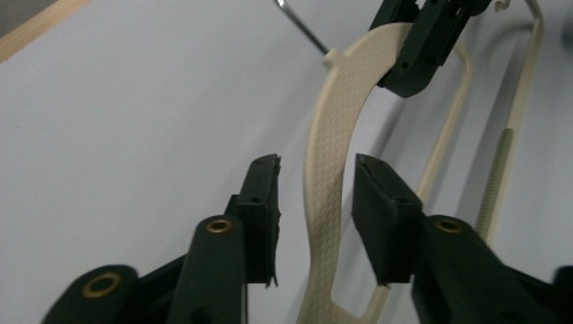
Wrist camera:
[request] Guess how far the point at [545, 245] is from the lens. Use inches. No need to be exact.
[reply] 6 in
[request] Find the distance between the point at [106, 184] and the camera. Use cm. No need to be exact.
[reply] 21 cm
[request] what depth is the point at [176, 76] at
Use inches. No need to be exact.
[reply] 10 in
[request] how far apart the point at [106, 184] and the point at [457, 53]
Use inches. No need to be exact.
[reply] 11 in
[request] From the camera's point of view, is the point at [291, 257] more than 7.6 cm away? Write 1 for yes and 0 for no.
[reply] 1
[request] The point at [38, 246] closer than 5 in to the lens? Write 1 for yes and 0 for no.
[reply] 0
